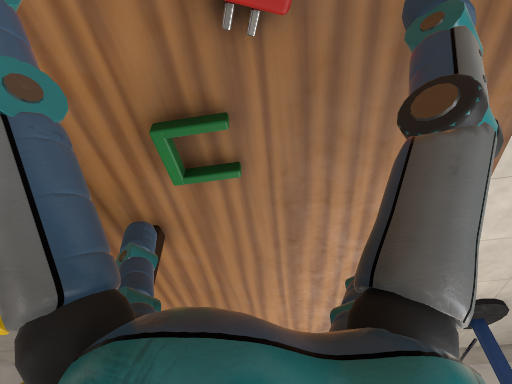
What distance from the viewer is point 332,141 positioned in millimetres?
448

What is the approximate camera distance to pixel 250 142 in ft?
1.465

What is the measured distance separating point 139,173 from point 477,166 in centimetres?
48.4

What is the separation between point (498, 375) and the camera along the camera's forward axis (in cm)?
257.2

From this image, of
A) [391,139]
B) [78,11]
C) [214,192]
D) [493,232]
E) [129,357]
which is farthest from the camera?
[493,232]

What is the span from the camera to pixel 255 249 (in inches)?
24.91

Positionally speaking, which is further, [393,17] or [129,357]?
[393,17]

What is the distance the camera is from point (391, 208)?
5.4cm

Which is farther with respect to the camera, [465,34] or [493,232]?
[493,232]

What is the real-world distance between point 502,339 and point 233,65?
4500 mm

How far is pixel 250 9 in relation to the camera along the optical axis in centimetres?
31.4

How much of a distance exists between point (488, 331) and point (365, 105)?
3.313 meters

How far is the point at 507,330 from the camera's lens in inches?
128.89

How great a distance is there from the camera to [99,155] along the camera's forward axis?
1.501ft

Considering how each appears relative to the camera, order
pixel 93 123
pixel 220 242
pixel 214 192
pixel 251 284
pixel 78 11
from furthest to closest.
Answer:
pixel 251 284
pixel 220 242
pixel 214 192
pixel 93 123
pixel 78 11

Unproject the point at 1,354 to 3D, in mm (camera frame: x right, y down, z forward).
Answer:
(-2819, 1800, 3464)

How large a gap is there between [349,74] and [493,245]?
2420 mm

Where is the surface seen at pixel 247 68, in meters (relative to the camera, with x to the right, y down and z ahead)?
(-0.010, -0.147, 0.371)

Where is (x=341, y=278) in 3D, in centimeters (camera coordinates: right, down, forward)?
(19.7, 19.9, 72.1)

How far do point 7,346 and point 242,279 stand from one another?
393.3cm

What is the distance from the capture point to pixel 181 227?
1.897ft

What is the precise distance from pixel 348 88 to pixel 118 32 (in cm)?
27.4
